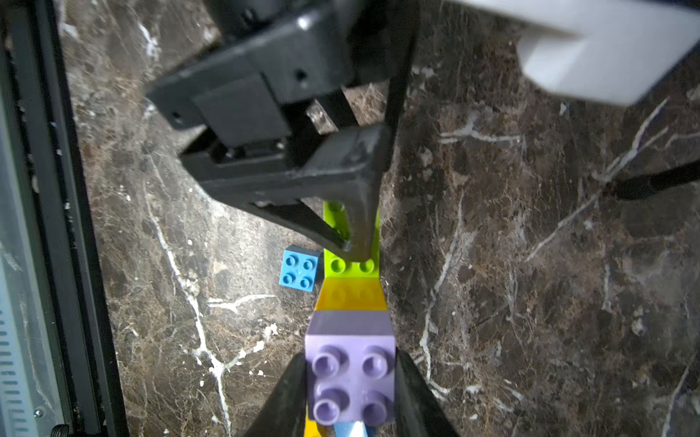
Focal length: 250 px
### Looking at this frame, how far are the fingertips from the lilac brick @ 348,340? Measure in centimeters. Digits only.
1.7

